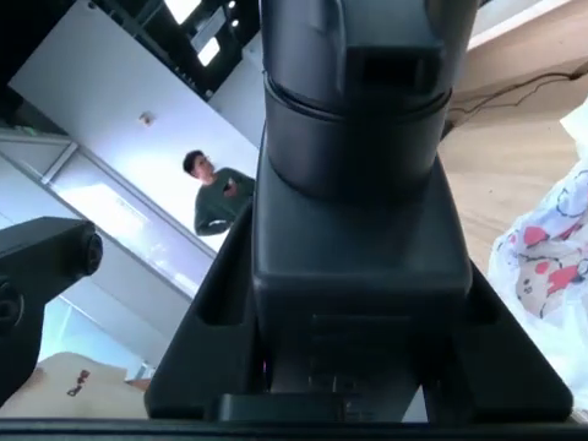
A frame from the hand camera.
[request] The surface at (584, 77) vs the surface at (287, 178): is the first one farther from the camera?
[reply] Yes.
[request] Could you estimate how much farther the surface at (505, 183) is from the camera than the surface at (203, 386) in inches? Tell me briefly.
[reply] Close to 23.6 inches.
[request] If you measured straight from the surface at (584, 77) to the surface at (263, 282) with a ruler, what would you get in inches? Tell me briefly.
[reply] 34.9 inches or so.
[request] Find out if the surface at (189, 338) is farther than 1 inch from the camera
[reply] Yes.
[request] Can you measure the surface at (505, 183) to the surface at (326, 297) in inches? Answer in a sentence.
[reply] I get 27.5 inches.
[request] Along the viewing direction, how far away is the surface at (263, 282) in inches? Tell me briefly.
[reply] Maybe 2.7 inches.
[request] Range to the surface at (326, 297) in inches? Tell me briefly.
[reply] 2.6 inches or so.
